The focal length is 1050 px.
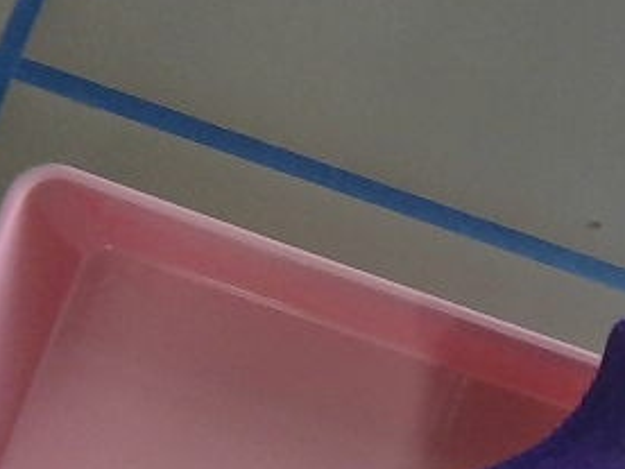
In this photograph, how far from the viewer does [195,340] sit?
44.1 cm

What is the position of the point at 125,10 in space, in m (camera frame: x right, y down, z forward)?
(-0.078, -0.094, 0.463)

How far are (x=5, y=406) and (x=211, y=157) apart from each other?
0.427 ft

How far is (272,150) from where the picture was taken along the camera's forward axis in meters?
0.459

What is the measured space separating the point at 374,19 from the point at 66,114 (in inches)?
5.41

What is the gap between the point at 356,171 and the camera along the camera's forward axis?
1.508ft

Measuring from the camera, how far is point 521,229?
461 millimetres

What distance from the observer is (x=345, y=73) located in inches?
18.34

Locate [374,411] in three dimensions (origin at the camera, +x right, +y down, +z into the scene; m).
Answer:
(0.026, 0.075, 0.442)

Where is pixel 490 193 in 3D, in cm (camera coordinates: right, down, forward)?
(7.9, -1.8, 46.2)

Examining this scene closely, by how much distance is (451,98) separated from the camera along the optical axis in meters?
0.468

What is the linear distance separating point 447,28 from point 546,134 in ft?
0.215

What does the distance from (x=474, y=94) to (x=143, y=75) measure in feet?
0.469

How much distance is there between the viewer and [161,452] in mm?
434

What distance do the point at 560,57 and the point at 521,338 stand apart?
0.174 meters

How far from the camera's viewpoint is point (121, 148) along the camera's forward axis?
454mm

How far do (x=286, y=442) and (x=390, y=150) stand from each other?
0.440ft

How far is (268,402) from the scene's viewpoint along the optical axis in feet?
1.443
